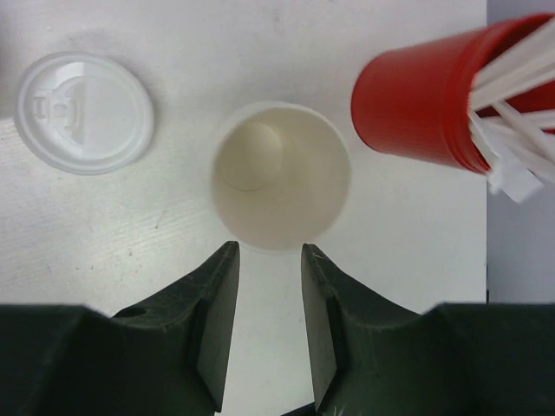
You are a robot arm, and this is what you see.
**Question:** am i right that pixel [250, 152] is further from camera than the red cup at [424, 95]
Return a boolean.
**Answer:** true

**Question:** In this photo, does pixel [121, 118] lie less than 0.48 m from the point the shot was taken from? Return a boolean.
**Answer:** true

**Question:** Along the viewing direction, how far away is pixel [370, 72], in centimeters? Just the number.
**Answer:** 32.5

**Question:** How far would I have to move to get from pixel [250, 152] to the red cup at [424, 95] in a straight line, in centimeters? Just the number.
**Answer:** 15.2

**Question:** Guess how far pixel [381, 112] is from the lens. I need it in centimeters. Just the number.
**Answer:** 29.9

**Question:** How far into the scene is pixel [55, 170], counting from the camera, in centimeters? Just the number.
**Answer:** 29.0

